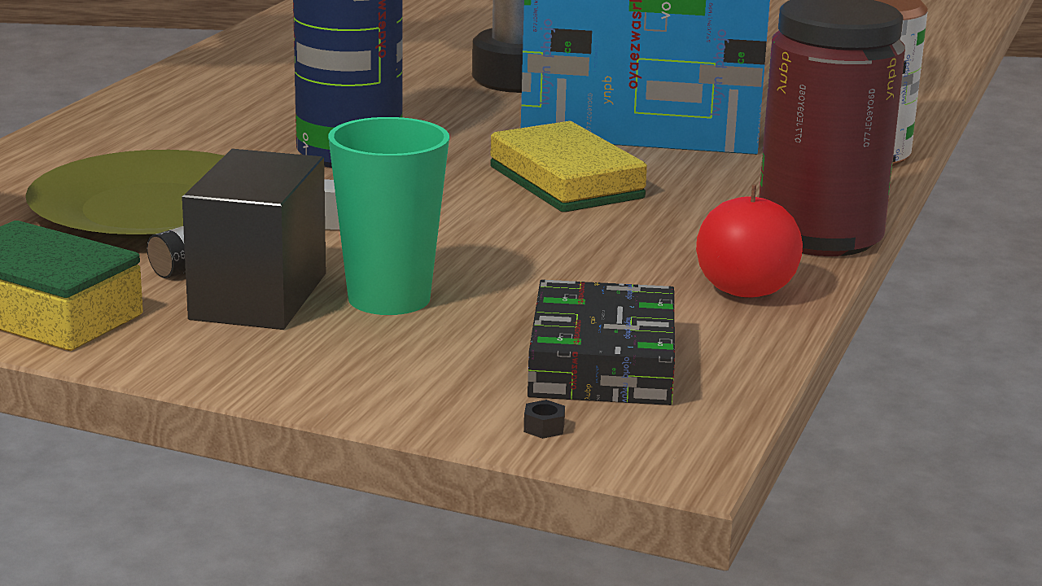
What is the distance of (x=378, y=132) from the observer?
1046 millimetres

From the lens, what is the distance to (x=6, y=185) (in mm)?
1207

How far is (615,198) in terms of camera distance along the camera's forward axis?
120.4cm

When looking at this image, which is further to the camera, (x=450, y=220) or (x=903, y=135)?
(x=903, y=135)

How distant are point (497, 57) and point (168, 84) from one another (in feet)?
0.82

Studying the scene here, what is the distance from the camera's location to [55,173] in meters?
1.19

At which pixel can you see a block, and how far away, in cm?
(255, 238), 99.4 cm

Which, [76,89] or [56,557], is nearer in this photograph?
[56,557]

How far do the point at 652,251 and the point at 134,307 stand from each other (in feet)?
1.03

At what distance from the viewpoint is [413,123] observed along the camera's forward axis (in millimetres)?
1043

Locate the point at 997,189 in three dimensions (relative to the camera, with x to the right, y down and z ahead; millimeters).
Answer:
(883, -192, 3461)

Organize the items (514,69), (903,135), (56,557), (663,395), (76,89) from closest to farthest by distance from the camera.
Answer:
(663,395)
(903,135)
(514,69)
(56,557)
(76,89)

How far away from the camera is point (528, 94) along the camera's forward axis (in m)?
1.31

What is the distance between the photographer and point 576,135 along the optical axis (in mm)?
1254

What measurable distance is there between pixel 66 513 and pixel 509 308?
1.39 meters

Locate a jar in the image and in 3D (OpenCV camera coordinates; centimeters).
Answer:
[833, 120], at (18.2, -10.1, 109.2)

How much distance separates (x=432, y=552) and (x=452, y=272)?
1184 millimetres

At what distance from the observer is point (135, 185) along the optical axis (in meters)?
1.20

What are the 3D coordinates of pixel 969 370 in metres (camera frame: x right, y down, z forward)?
(0.657, 0.114, 2.736)
